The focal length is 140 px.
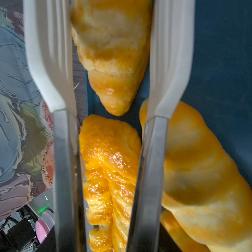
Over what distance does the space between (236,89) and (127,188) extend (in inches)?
4.22

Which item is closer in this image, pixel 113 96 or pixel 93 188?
pixel 113 96

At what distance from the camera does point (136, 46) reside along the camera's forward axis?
9.6 cm

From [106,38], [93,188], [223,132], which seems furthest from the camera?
[93,188]

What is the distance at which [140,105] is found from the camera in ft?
0.439

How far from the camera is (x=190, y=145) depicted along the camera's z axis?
9.9 centimetres

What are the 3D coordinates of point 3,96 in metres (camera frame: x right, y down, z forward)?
(-0.116, -0.026, 0.121)

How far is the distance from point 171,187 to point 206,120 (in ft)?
0.178

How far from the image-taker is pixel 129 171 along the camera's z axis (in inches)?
4.91

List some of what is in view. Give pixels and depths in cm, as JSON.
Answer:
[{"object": "croissant", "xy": [110, 54], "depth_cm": 9.7}, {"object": "braided loaf", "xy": [107, 170], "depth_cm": 13.5}]

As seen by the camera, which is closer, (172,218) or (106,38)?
(106,38)

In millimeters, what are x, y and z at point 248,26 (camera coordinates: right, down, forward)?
(71, -55, 94)

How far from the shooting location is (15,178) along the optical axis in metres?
0.116

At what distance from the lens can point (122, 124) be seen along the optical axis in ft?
0.414

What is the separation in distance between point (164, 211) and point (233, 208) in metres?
0.059

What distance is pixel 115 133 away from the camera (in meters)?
0.123

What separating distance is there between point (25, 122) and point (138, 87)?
0.380ft

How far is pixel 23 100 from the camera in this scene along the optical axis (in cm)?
13.6
